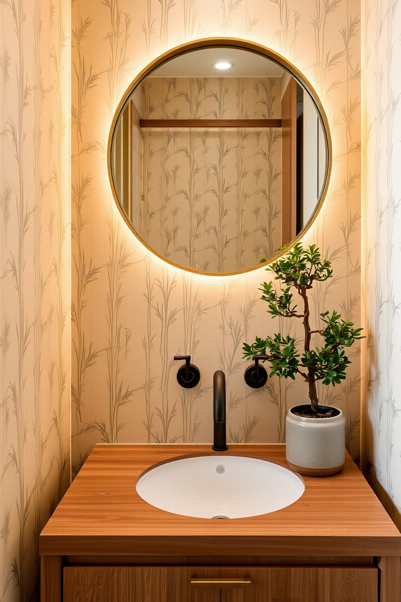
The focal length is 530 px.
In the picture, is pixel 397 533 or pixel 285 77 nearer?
pixel 397 533

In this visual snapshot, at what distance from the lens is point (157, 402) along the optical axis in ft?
5.42

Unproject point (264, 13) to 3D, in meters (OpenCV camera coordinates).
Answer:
(0.19, -0.88, 1.57)

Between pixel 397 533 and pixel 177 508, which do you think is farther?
pixel 177 508

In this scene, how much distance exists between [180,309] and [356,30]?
39.6 inches

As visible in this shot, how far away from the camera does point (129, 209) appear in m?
1.62

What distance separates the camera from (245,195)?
161 centimetres

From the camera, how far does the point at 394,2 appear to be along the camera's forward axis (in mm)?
1240

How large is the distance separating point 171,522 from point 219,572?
14 centimetres

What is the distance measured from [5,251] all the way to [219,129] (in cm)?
79

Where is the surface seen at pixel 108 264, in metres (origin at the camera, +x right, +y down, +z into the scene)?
(-0.28, -0.11, 1.64)

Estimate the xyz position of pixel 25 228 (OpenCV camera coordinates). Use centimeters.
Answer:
(-41, -17, 124)

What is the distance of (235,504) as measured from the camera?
4.73ft

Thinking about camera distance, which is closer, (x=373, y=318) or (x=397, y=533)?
(x=397, y=533)

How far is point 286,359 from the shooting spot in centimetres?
140

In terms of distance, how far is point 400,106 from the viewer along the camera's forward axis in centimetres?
122

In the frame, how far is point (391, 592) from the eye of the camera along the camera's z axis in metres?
1.10

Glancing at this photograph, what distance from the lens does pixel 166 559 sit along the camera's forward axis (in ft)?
3.72

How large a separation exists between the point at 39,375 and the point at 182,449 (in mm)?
507

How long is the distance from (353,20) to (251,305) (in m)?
0.92

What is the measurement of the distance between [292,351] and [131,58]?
1003mm
